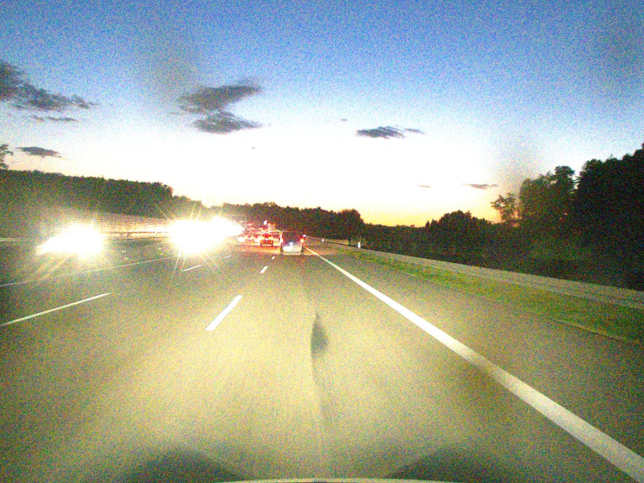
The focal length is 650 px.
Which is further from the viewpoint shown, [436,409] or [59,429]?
[436,409]

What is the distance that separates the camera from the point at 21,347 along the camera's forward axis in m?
8.69

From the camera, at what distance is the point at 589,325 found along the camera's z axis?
12454 millimetres

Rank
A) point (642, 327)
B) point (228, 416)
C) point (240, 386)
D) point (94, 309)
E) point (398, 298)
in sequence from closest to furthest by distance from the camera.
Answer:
point (228, 416) < point (240, 386) < point (642, 327) < point (94, 309) < point (398, 298)

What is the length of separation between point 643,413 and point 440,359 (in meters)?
2.90

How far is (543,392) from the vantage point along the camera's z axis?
268 inches

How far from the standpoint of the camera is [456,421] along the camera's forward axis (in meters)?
5.59

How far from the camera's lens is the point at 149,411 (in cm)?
573

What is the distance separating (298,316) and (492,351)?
4.69m

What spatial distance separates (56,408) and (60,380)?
1.10 metres

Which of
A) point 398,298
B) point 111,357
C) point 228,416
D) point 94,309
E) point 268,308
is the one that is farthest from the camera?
point 398,298

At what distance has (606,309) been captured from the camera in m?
14.2

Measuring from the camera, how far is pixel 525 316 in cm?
1392

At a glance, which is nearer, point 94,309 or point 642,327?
point 642,327

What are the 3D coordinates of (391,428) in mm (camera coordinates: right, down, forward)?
(568, 1462, 5352)

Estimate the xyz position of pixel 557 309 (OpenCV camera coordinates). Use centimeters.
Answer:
(541, 149, 1502)

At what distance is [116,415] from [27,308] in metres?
8.81

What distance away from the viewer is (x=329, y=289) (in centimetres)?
1991

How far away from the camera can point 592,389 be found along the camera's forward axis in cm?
699

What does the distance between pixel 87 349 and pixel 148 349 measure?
80cm

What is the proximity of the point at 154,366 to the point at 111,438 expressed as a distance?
2.92m

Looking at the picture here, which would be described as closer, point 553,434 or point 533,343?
point 553,434

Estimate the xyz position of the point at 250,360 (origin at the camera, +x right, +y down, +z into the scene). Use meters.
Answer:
(-0.91, 1.45, 8.26)
